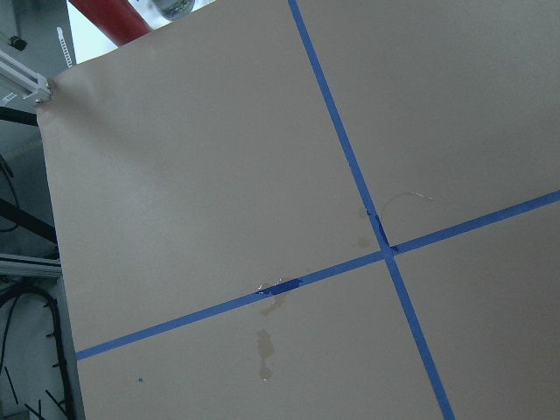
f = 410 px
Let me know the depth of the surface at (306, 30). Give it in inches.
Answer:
20.2in.
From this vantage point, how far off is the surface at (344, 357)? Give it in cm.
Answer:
42.6cm.
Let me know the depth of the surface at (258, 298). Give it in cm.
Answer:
46.1cm.
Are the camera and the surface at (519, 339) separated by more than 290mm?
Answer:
Yes.
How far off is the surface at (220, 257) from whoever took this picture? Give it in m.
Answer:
0.482m.
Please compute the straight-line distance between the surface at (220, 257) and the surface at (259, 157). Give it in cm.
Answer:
13.0cm.
